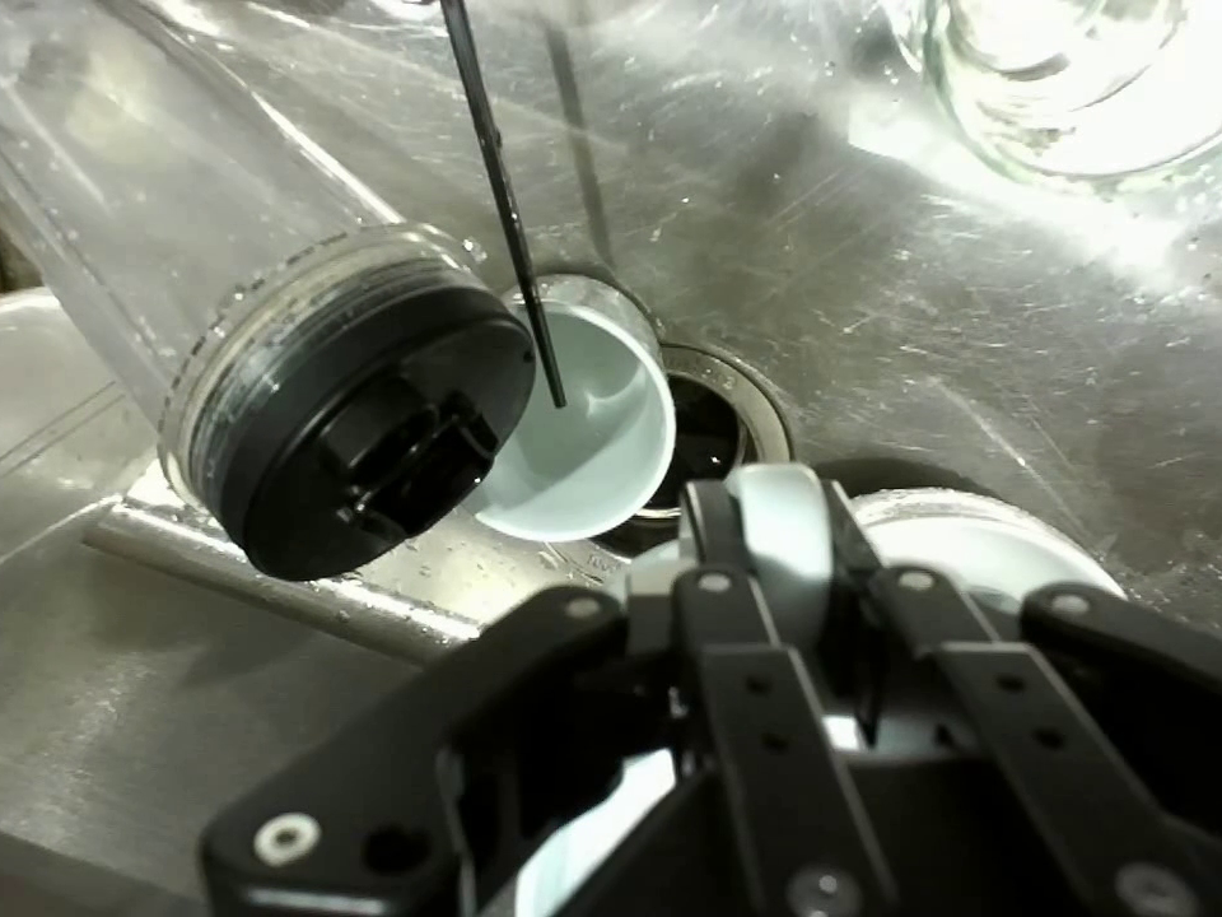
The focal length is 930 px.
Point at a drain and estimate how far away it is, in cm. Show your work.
Position in the image: (732, 434)
Opposite edges: (644, 550), (743, 372)
Size in the image = √((743 − 644)² + (550 − 372)²) = 204 px
Physical size ≈ 9.0 cm
Depth = focal length × physical size / size in the image = 930 × 9.0 / 204 = 41.0 cm
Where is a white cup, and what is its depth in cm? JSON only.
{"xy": [579, 466], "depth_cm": 35.1}
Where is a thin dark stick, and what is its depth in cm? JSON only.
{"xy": [500, 192], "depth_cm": 28.0}
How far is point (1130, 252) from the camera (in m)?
0.339
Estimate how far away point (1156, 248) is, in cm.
33.7
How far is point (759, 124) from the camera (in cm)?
33.4
